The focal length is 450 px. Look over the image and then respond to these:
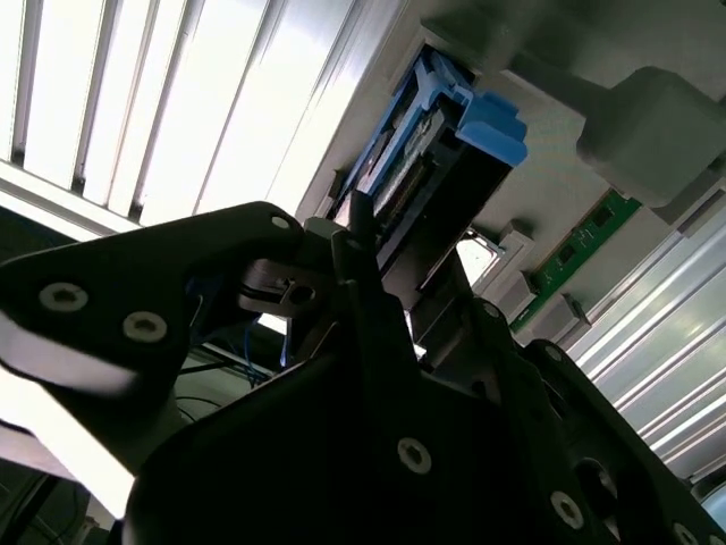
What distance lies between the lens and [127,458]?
62 millimetres

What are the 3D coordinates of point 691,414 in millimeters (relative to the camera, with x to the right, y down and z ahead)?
(268, 118, 361)

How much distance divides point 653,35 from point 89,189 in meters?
0.344

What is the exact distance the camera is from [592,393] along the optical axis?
10.8 centimetres

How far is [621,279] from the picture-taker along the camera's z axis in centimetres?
29.4

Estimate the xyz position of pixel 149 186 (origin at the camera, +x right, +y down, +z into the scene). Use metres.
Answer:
(-0.140, -0.055, 0.294)

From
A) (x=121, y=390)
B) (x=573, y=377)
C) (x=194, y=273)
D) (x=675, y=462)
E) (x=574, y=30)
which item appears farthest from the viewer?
(x=675, y=462)

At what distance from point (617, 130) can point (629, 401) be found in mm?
316

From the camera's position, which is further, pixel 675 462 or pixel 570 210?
pixel 675 462

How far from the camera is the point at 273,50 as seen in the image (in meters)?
0.244

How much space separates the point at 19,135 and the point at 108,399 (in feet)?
0.985

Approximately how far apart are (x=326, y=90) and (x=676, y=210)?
0.681 feet

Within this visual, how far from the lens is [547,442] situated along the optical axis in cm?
7.7

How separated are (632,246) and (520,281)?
0.235ft

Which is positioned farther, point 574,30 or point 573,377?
point 574,30

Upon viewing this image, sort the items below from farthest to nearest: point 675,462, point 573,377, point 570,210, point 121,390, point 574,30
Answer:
point 675,462 → point 570,210 → point 574,30 → point 573,377 → point 121,390

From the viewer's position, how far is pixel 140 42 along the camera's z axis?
24.7cm

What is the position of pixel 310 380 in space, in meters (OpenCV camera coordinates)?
(-0.009, 0.020, 0.079)

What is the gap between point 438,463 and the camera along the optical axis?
0.066 meters

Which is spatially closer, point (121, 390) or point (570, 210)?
point (121, 390)

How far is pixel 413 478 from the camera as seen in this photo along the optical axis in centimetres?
6.2

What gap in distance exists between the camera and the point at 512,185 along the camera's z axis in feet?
0.874

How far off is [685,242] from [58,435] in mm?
334
